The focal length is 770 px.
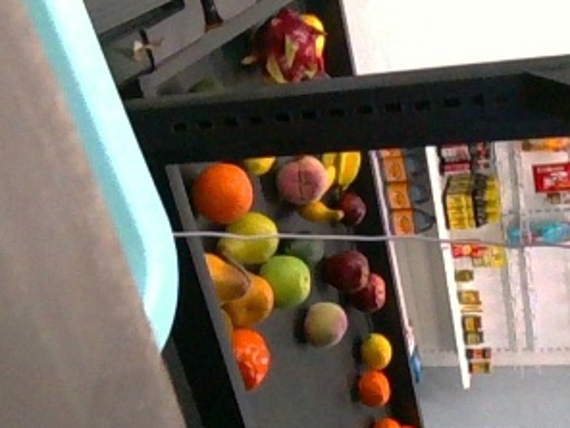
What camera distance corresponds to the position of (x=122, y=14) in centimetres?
64.1

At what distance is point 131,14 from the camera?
2.145 feet

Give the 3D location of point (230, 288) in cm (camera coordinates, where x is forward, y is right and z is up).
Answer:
(98.2, -6.6, -9.3)

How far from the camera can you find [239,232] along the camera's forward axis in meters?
1.081

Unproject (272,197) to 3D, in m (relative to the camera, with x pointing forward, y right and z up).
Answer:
(1.292, -0.017, 0.027)

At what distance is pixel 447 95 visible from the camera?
62.6cm

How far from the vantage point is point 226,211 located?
1.028m

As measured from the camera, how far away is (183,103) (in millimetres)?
722

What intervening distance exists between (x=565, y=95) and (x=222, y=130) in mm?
310

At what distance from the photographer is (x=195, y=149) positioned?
0.743 metres

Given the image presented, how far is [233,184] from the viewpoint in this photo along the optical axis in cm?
102.6

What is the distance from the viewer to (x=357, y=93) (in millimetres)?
652

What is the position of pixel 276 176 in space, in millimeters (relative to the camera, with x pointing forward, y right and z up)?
(1290, -11, 62)
